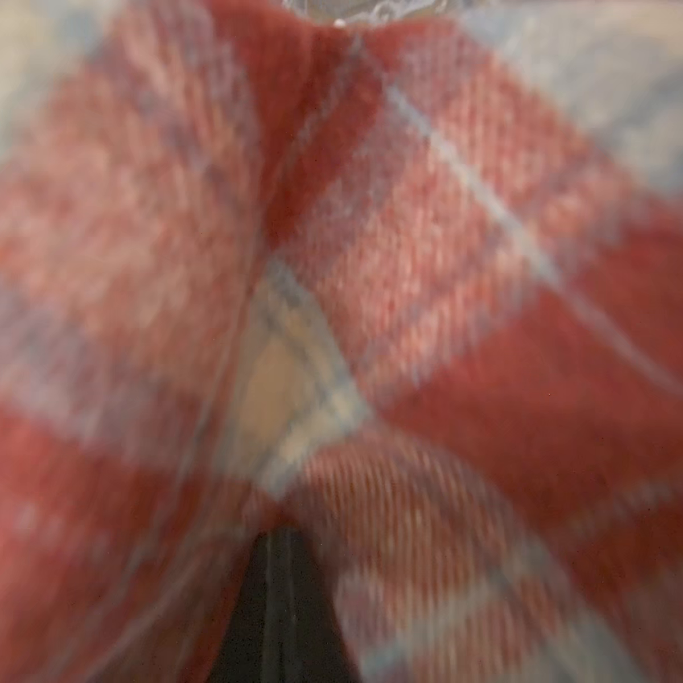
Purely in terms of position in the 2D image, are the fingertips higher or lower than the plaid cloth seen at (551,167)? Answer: lower
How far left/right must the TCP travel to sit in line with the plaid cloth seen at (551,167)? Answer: 4.0 centimetres to the right
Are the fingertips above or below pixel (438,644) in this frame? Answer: above
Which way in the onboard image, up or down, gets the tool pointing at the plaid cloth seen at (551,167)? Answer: up
